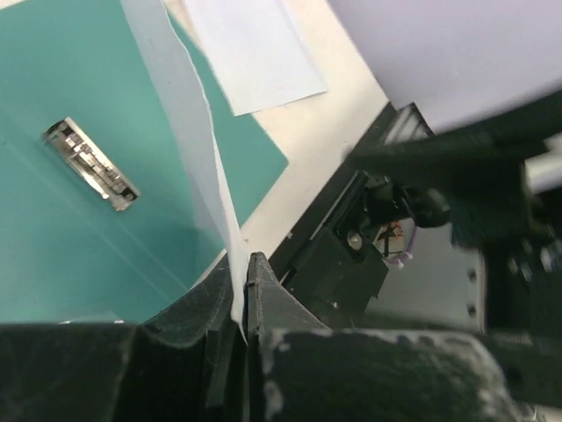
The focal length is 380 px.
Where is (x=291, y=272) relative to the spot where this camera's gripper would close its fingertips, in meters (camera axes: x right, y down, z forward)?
(0.027, 0.061, 0.342)

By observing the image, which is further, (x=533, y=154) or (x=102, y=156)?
(x=102, y=156)

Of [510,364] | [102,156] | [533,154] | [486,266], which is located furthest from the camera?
[102,156]

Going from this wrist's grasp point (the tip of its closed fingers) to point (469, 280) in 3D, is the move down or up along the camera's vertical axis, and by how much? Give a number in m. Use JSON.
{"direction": "down", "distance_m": 0.020}

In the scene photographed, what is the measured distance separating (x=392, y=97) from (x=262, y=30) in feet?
1.19

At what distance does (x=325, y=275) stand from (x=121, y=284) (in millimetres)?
274

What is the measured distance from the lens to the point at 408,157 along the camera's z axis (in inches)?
8.10

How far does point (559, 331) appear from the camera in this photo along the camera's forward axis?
16.6cm

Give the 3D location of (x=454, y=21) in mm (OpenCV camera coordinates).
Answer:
(298, -326, 670)

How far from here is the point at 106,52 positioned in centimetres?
39.1

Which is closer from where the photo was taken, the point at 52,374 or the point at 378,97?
the point at 52,374

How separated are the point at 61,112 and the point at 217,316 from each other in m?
0.35

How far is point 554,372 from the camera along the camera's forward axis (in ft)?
0.47

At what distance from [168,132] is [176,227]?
107mm

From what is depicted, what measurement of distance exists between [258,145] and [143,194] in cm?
17.7

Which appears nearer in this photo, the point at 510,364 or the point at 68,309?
the point at 510,364

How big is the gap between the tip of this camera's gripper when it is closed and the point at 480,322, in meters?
0.13

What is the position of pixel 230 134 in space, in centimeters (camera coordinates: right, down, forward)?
(-6.4, -9.5, 47.4)

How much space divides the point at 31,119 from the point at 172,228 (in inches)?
6.43

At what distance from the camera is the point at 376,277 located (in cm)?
59.1

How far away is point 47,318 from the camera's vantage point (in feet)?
0.99

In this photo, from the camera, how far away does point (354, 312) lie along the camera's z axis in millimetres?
541

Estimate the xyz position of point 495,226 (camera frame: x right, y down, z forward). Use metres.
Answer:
(0.115, 0.008, 0.209)

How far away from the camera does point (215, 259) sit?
417mm

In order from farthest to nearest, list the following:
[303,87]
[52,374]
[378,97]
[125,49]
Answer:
[378,97] > [303,87] > [125,49] > [52,374]

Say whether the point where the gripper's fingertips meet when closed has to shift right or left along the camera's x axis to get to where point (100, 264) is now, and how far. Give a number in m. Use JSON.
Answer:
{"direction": "left", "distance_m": 0.153}

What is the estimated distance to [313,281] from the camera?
505 millimetres
